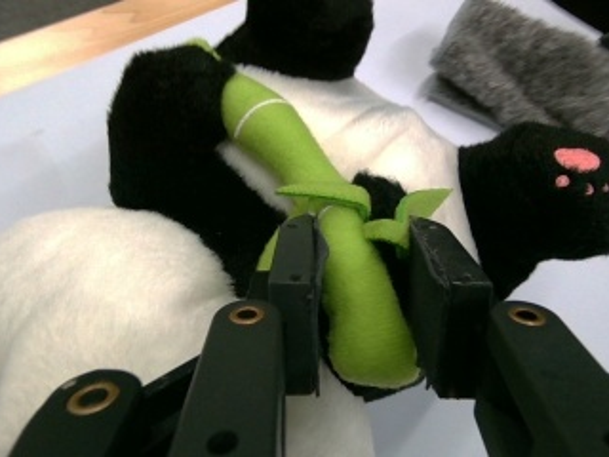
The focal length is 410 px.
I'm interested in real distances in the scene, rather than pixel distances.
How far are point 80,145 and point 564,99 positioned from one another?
0.314m

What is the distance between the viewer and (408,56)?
1.073 feet

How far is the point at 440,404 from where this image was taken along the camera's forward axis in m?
0.197

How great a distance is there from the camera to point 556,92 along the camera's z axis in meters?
0.286

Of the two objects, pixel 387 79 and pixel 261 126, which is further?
pixel 387 79

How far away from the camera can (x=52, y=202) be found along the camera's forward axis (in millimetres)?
218

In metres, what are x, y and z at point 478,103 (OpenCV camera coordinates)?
(0.129, -0.093, 0.299)

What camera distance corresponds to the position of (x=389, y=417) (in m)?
0.190

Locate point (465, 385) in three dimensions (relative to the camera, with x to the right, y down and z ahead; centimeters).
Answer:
(3.0, 3.0, 7.6)

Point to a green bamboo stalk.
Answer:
[354, 286]

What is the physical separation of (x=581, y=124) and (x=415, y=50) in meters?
0.139

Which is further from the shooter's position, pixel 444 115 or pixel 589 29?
pixel 589 29

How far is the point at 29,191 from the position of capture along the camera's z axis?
0.721 ft

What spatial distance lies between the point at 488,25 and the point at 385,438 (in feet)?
0.895

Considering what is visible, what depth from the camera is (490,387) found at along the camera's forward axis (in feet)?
0.231

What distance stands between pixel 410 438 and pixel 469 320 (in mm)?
143

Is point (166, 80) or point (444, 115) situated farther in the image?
point (444, 115)

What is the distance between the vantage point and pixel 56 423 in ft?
0.174
